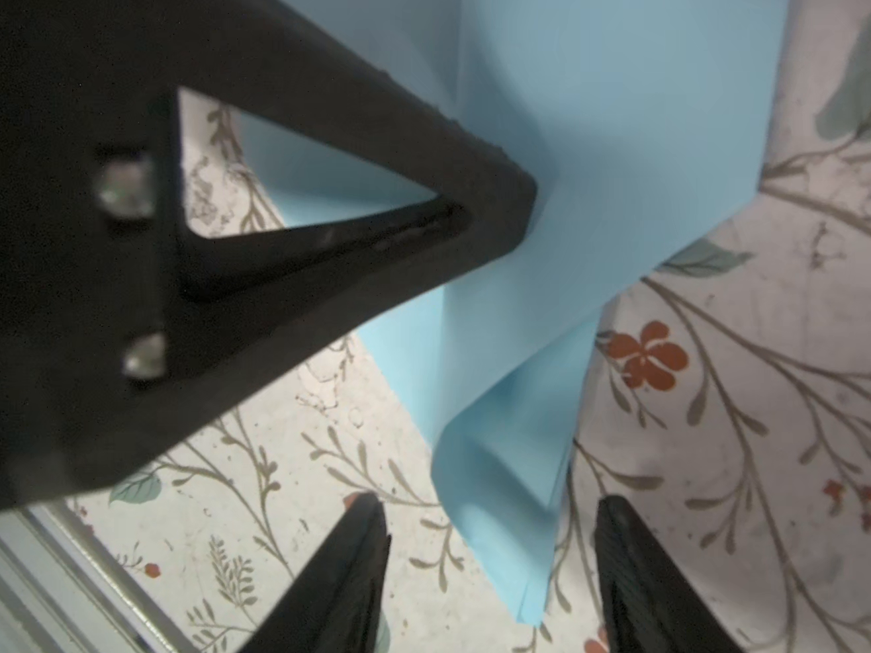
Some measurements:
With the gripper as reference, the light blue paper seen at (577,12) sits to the right.
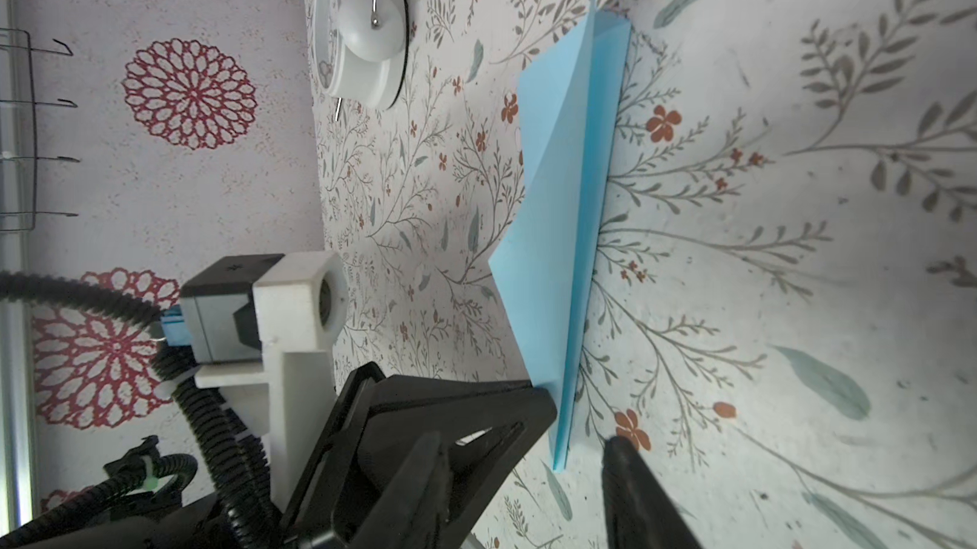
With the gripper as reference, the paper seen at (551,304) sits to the right.
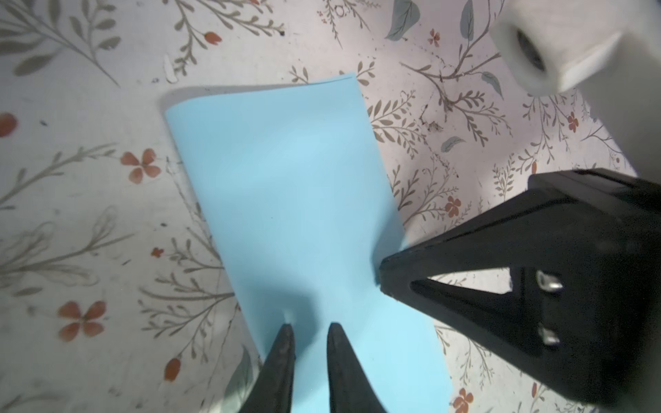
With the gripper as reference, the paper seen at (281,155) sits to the left.
